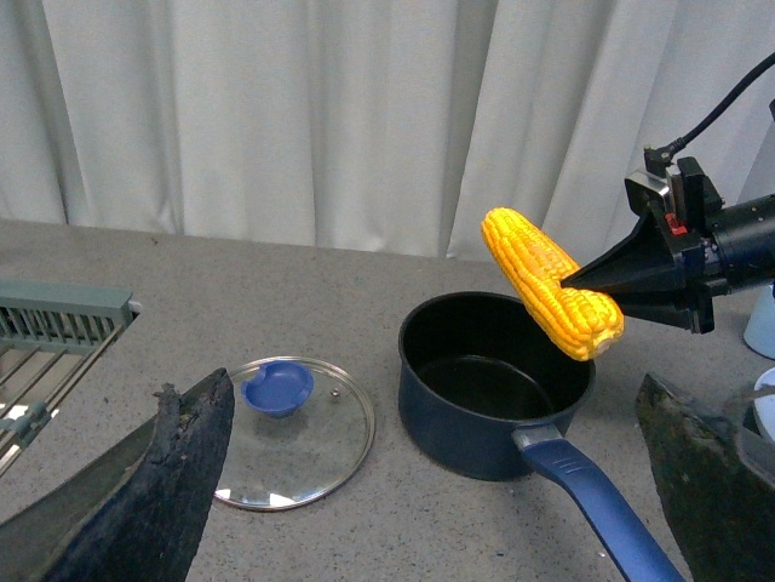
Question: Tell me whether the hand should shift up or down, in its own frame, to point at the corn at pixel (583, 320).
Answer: down

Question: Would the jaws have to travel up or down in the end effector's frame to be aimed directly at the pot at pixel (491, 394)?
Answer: down

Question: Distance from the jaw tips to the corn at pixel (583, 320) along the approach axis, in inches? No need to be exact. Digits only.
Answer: 7

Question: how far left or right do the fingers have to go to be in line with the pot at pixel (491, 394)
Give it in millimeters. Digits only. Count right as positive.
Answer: 95

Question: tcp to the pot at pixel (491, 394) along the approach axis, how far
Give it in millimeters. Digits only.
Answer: 294

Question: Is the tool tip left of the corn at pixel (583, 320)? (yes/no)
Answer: Yes

